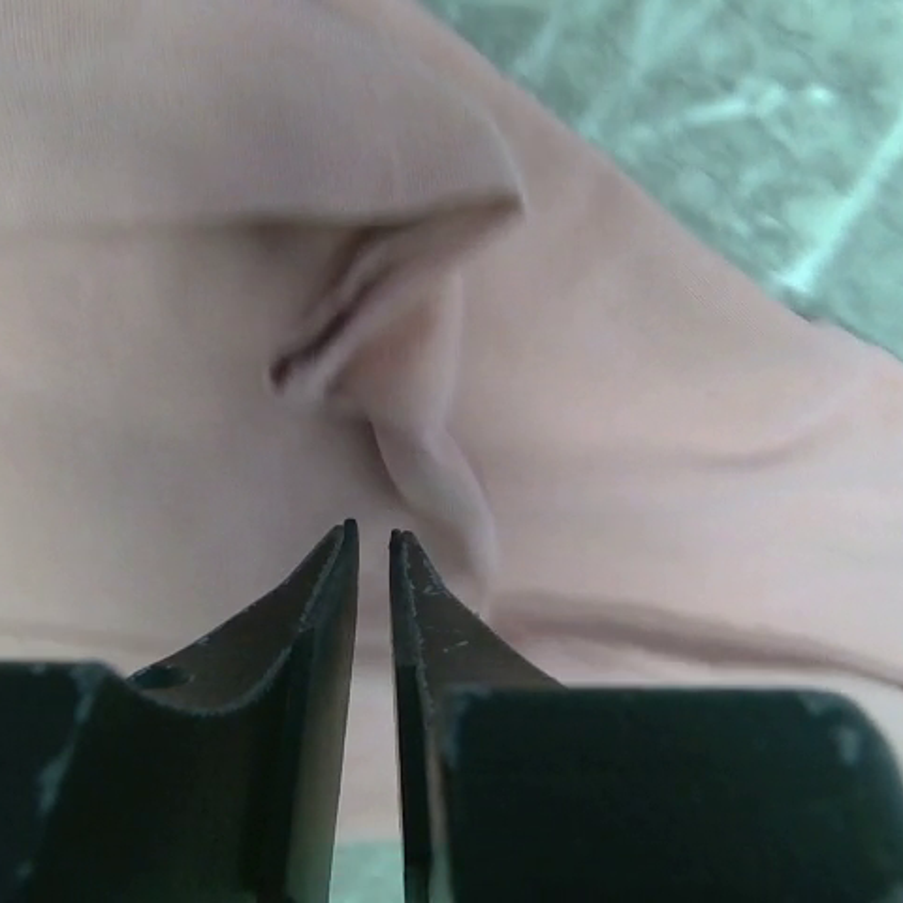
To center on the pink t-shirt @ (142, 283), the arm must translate left.
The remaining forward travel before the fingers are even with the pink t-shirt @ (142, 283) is 3.4 cm.
